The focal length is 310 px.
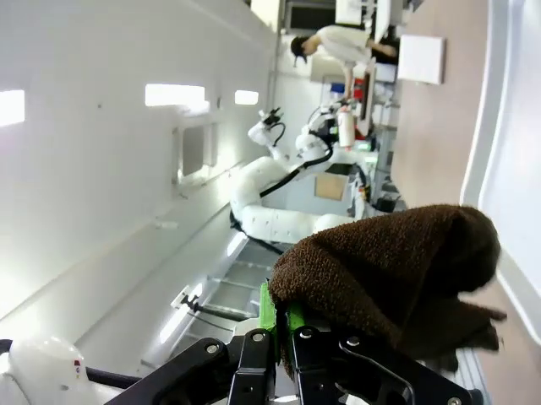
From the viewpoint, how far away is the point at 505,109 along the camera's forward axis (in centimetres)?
29.7

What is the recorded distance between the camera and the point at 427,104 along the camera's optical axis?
68.2 centimetres

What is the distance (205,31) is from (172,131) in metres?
1.215

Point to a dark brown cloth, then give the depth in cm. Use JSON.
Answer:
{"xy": [397, 270], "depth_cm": 11.0}

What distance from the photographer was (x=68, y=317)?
1.709 metres

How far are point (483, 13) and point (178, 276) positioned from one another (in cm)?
341.4

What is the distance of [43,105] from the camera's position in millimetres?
1352

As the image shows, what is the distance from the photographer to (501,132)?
1.011 feet

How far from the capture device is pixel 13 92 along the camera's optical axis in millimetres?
1121

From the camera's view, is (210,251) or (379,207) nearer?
(379,207)

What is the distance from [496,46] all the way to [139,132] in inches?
96.64

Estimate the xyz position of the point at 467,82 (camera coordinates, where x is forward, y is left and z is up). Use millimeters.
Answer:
(427, -345, 219)

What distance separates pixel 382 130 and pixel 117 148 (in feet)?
6.680

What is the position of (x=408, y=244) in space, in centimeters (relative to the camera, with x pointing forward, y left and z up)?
(11.0, -5.3, -1.4)

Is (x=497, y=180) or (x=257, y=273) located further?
(x=257, y=273)

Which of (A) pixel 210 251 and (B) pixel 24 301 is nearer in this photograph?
(B) pixel 24 301

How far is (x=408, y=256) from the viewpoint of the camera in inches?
4.28

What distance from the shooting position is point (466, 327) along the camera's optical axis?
0.390 feet
